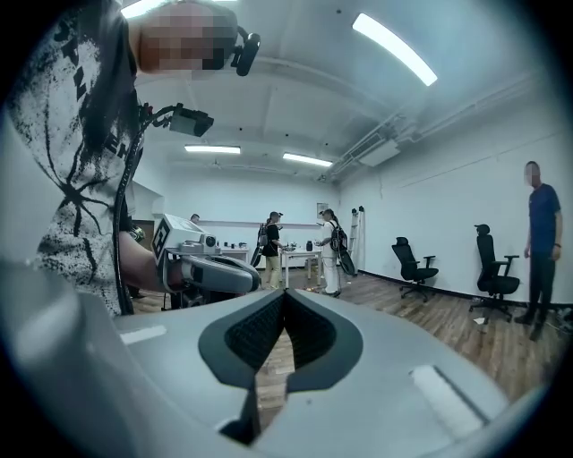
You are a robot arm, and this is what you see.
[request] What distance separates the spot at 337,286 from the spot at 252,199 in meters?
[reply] 3.09 m
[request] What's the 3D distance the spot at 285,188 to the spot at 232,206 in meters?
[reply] 1.67 m
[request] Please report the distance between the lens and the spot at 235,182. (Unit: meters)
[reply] 3.73 m
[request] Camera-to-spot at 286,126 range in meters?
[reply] 2.57 m
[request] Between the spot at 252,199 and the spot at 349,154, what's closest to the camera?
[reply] The spot at 349,154
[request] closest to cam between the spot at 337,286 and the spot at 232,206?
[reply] The spot at 337,286
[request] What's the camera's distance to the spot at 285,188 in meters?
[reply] 4.14 m
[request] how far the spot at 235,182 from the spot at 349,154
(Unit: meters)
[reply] 3.15 m
